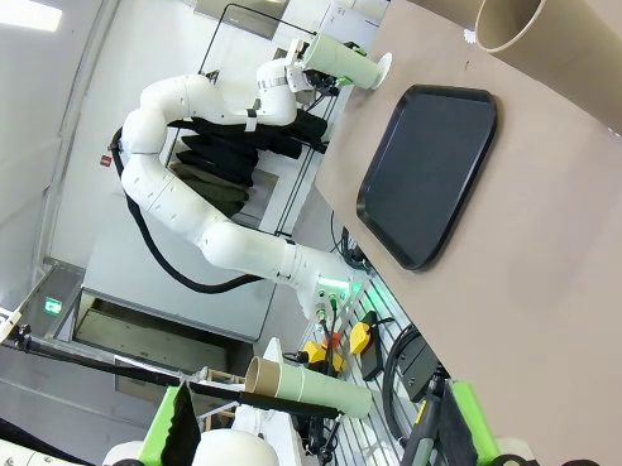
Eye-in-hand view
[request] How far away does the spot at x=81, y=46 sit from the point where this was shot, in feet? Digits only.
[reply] 12
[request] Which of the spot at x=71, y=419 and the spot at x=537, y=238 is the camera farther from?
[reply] spot at x=71, y=419
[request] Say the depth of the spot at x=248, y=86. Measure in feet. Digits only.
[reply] 14
